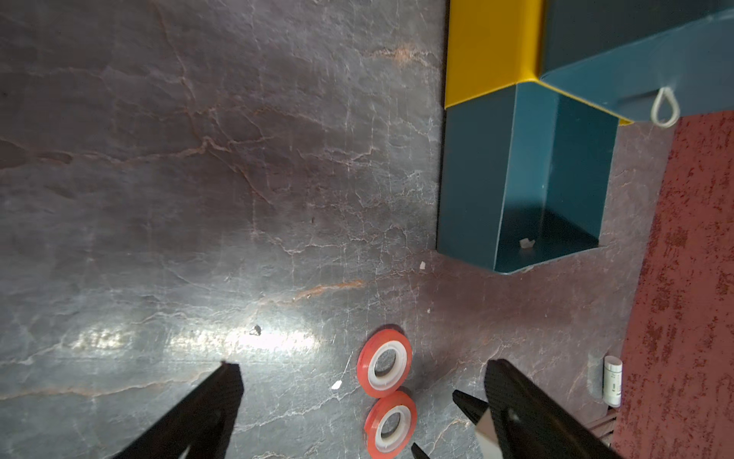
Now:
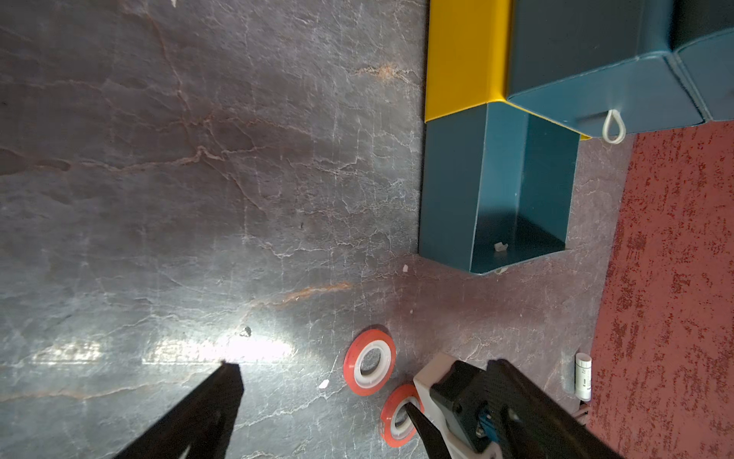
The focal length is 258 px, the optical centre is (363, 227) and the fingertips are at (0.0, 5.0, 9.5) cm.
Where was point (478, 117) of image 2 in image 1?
[506, 100]
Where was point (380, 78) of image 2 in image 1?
[397, 62]
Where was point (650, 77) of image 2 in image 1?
[721, 43]
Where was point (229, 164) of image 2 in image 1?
[237, 155]
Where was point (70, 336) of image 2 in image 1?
[77, 333]
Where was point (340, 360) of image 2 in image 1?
[353, 361]
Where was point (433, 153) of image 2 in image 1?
[453, 141]
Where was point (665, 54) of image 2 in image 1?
out of view
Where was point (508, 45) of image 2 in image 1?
[542, 15]
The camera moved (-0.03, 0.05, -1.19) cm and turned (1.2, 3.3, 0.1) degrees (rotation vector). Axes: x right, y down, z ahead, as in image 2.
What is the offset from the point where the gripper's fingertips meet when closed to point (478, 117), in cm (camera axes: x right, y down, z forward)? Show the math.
In image 1: (506, 100)
Lens distortion: small
With the camera's turn undone = (506, 100) rotated by (-1.2, -3.3, -0.1) degrees = (486, 110)
Parallax in x = 486 - 478 = 8 px, too small to triangulate
Depth ~ 19.2 cm
Right of the camera ~ 8.6 cm
Down from the camera ~ -7.7 cm
Offset = (right, down, depth) - fingertips = (8.6, -7.7, 19.2) - (0.0, 5.0, 9.5) = (8.6, -12.7, 9.7) cm
Would closing now pinch that exact spot? no
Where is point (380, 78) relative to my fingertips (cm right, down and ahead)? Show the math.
In image 1: (397, 62)
Lens distortion: small
With the camera's turn undone = (397, 62) rotated by (-1.2, -3.3, -0.1) degrees = (381, 70)
Parallax in y = 70 - 78 = -8 px, too small to triangulate
Depth ~ 21.1 cm
Right of the camera ~ 1.4 cm
Down from the camera ~ -11.4 cm
Offset = (right, down, depth) - fingertips = (1.4, -11.4, 21.1) - (0.0, 5.0, 9.5) = (1.4, -16.4, 11.6) cm
Would closing now pinch that exact spot? no
